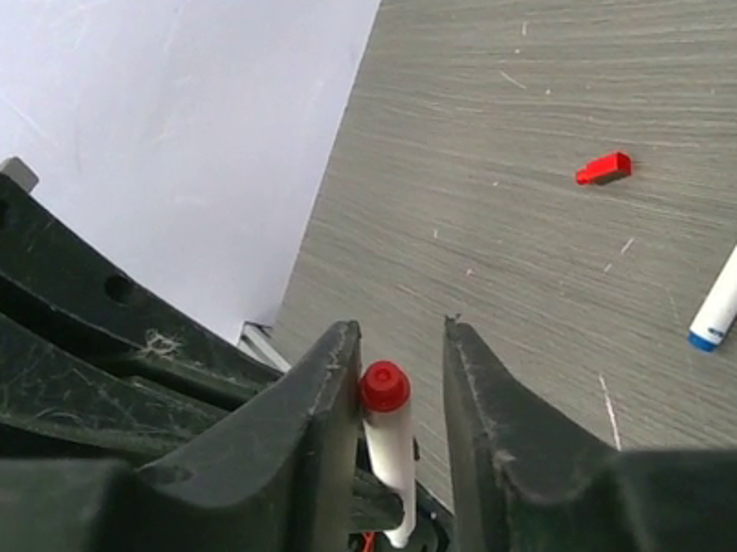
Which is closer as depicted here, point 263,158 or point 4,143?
point 4,143

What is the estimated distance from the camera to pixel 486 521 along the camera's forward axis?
0.066m

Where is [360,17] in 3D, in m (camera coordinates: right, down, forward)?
(-0.009, -0.283, 0.777)

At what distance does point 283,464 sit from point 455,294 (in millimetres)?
450

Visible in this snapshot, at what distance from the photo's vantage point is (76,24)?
0.659 metres

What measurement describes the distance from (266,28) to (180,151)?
154 millimetres

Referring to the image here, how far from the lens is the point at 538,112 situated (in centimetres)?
48.6

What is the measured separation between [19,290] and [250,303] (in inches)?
25.62

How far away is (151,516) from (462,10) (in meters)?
0.604

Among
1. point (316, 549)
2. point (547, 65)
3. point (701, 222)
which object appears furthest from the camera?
point (547, 65)

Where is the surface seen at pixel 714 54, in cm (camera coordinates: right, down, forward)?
(18.9, -12.1, 37.7)

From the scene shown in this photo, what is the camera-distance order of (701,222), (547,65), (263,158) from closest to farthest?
(701,222) → (547,65) → (263,158)

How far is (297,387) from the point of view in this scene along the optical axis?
0.106 metres

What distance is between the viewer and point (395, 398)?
5.36 inches

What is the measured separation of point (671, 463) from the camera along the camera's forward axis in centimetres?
3.4

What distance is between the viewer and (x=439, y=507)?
0.485 metres

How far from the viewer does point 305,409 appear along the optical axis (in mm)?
97

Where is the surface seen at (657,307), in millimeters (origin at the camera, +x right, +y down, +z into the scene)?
(154, 17, 376)

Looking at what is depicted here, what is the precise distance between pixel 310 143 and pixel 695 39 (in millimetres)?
474

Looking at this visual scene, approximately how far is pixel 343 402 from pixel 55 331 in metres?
0.089

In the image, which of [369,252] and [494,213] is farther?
[369,252]

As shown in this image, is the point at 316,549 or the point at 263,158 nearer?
the point at 316,549

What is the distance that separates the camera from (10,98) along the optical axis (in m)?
0.652
